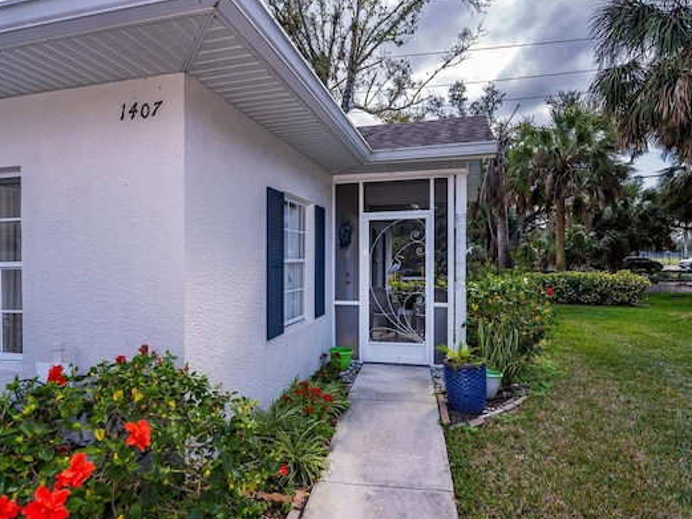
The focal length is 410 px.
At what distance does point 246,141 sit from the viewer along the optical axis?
12.4ft

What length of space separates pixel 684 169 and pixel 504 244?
22.0 ft

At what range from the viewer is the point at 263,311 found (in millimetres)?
4141

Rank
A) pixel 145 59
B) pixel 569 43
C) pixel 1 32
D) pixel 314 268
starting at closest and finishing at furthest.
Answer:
1. pixel 1 32
2. pixel 145 59
3. pixel 314 268
4. pixel 569 43

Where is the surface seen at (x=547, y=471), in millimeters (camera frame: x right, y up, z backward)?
(1681, -1779, -3456)

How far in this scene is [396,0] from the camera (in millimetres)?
13275

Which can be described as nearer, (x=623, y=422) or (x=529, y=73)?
(x=623, y=422)

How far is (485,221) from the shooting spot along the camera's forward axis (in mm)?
22001

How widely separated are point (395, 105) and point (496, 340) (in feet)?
39.0

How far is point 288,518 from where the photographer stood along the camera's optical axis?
2.79 m

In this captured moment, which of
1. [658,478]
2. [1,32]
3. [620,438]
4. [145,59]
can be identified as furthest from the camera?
[620,438]

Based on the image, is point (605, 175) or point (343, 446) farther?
point (605, 175)

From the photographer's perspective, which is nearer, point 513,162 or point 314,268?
point 314,268

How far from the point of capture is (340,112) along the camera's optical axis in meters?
4.02

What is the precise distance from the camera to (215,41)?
2.38 meters

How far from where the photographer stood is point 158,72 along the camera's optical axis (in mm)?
2827

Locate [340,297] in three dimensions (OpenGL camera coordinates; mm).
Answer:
(-97, -630, -6627)

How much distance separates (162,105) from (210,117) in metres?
0.39

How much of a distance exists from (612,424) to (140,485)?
4.62m

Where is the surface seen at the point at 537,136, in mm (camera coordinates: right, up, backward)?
(6831, 4417, -15042)

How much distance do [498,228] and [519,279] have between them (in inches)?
494

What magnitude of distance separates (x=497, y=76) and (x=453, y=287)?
1561 centimetres

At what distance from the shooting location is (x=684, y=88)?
28.9 ft
